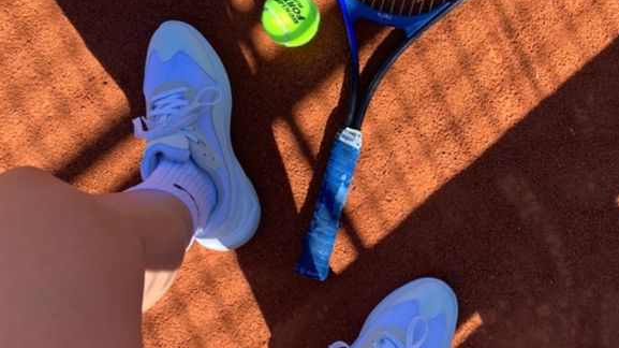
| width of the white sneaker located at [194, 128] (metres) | 0.11 |
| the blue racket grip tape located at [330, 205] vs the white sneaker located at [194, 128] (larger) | white sneaker |
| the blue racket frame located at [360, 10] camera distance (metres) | 1.24 |
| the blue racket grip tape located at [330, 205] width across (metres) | 0.03 |
